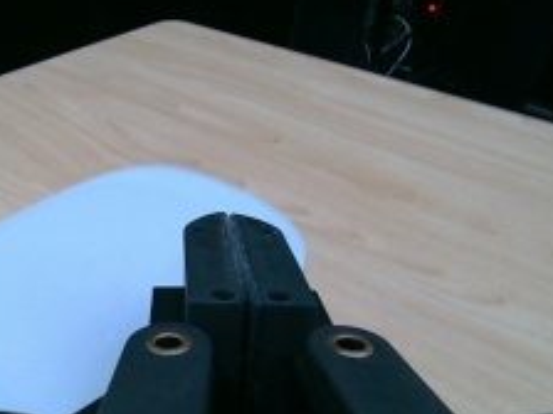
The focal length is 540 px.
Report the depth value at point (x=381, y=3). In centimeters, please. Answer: 186.9 cm.
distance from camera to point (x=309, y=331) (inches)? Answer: 3.1 in.
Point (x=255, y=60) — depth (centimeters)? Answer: 55.9 cm.
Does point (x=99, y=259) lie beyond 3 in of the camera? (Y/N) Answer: Y.
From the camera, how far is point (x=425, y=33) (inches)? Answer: 75.3 in.
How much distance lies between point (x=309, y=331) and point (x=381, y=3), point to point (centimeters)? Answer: 194.1 cm.
